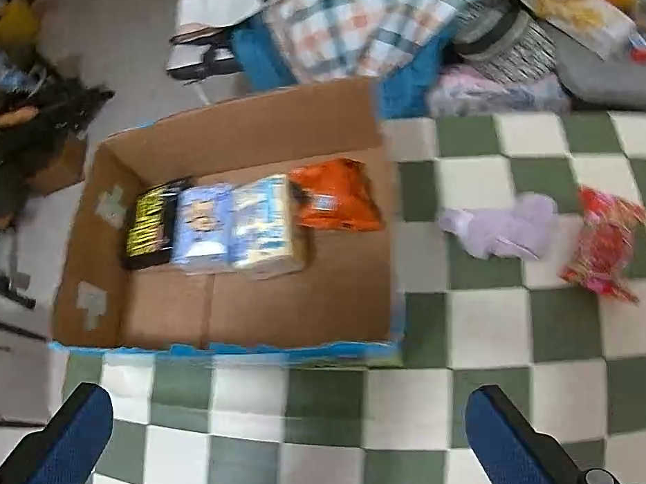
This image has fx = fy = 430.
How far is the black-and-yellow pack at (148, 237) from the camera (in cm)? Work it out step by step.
Physical size ≈ 10.9 cm
Edge pixels: (139, 269), (164, 184)
Apparent size = √((164 - 139)² + (269 - 184)²) = 89 px
Depth = focal length · physical size / apparent size = 430 · 10.9 / 89 = 52.7 cm
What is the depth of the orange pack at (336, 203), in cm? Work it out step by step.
Physical size ≈ 7.2 cm
Edge pixels: (328, 159), (342, 230)
Apparent size = √((342 - 328)² + (230 - 159)²) = 72 px
Depth = focal length · physical size / apparent size = 430 · 7.2 / 72 = 43.0 cm
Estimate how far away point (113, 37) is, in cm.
214.2
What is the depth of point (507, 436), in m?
0.082
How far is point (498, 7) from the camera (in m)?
0.763
